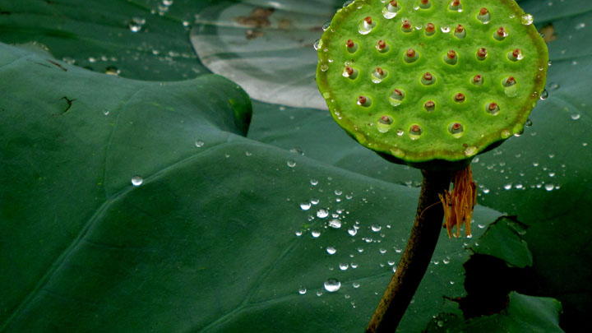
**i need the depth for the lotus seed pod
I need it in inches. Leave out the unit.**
14.2

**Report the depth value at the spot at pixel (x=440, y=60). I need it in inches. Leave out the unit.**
14.2

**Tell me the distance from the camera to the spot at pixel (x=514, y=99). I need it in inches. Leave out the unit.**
13.9

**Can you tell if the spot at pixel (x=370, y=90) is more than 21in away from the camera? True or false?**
false

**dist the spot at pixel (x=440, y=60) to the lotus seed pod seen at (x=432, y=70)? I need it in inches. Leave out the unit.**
0.2

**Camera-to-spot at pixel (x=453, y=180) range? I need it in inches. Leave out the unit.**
14.5

